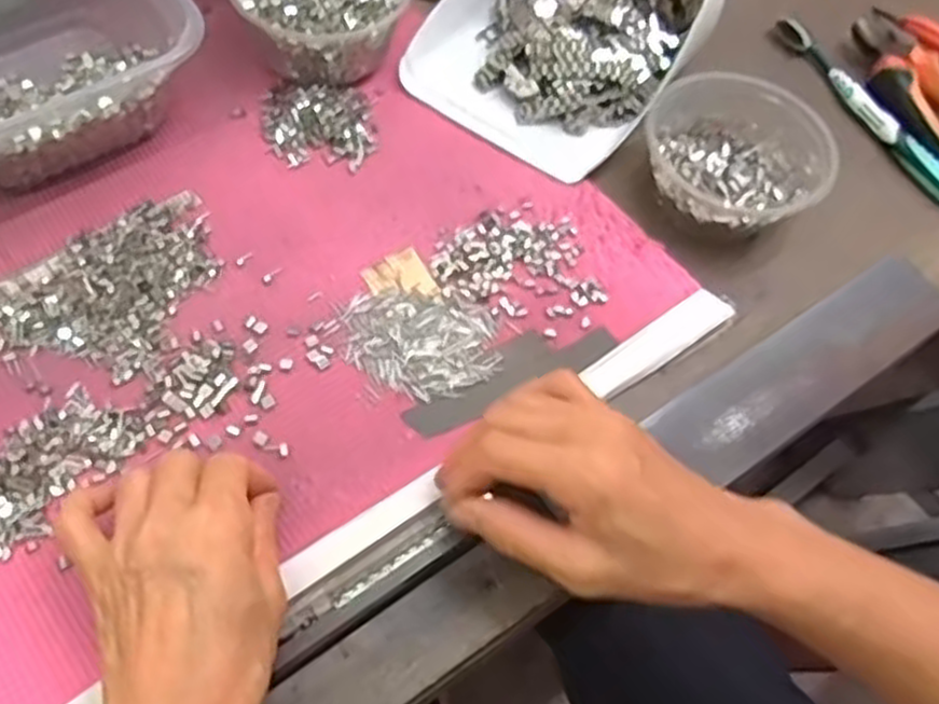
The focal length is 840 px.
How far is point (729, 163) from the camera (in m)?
0.48
